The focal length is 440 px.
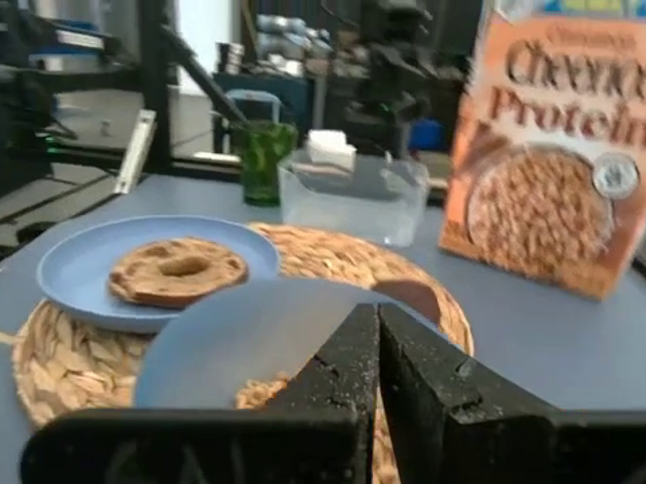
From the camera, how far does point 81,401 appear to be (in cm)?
26.9

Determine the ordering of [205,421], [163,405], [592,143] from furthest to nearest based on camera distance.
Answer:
[592,143] > [163,405] > [205,421]

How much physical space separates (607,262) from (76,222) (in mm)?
611

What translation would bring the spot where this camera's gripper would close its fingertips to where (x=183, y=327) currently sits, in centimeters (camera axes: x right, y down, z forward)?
(-9.0, 2.8, 13.3)

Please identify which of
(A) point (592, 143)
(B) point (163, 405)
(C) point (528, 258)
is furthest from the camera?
(C) point (528, 258)

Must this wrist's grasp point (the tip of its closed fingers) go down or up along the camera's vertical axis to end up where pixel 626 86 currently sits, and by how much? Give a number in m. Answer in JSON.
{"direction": "up", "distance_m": 0.168}

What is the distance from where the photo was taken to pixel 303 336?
287mm

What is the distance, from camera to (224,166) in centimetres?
78.1

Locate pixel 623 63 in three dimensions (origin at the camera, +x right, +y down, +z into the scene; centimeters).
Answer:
(28.4, -16.8, 40.2)

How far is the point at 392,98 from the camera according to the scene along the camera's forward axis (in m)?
0.522

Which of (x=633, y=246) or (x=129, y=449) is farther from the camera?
(x=633, y=246)

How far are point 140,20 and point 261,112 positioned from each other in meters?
2.063

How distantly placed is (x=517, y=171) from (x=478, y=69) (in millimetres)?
123

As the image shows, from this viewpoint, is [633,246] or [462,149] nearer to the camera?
[633,246]

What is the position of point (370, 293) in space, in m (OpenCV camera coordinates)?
(0.032, 0.034, 0.287)

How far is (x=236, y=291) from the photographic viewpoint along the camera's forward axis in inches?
10.78

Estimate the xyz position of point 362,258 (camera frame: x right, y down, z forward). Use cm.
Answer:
(4.5, 1.9, 49.2)

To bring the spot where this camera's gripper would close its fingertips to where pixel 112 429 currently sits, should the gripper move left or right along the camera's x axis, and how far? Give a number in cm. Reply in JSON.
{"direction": "left", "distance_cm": 2.9}

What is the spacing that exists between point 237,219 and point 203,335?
1.149 ft

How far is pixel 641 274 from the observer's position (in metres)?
0.534

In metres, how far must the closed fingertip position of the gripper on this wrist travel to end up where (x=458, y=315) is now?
0.317

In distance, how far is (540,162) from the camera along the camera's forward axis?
474 millimetres

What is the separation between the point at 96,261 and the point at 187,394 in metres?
0.215

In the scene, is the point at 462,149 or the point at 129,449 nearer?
the point at 129,449

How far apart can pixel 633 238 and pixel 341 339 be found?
18.83 inches

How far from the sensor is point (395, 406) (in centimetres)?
8.5

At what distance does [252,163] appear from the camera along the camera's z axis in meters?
0.603
